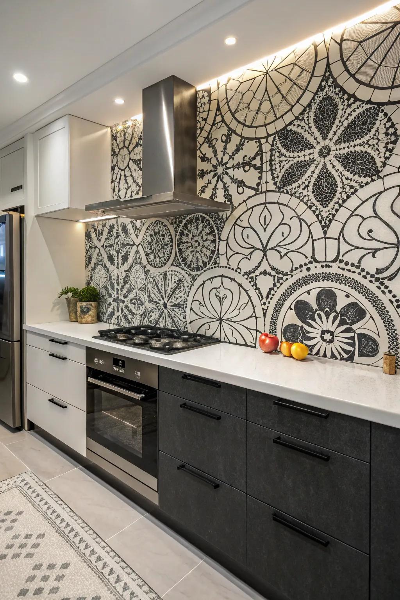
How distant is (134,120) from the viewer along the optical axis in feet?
9.55

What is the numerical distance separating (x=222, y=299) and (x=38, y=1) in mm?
1813

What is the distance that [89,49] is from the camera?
2.14 metres

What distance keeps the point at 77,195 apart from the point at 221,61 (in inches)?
57.2

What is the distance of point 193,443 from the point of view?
5.68 feet

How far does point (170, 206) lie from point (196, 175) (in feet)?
1.23

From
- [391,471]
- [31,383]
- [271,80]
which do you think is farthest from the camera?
[31,383]

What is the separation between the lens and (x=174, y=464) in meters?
1.84

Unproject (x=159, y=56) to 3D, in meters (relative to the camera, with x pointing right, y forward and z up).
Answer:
(-0.23, 2.04, 1.37)

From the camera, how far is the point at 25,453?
2.80 m

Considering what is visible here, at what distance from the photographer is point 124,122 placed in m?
3.00

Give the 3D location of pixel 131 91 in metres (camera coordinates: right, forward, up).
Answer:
(-0.47, 2.46, 1.42)

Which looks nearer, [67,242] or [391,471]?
[391,471]

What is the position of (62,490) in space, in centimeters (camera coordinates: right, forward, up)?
(-88, 232, -122)

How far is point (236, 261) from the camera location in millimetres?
2258

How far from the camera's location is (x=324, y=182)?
186 cm

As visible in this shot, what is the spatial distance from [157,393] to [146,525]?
764 millimetres

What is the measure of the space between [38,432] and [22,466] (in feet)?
1.93

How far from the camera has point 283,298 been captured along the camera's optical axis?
203cm

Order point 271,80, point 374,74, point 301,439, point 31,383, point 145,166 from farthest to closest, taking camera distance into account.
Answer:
1. point 31,383
2. point 145,166
3. point 271,80
4. point 374,74
5. point 301,439

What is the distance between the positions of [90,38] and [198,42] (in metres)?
0.63

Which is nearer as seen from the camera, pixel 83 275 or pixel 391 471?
pixel 391 471
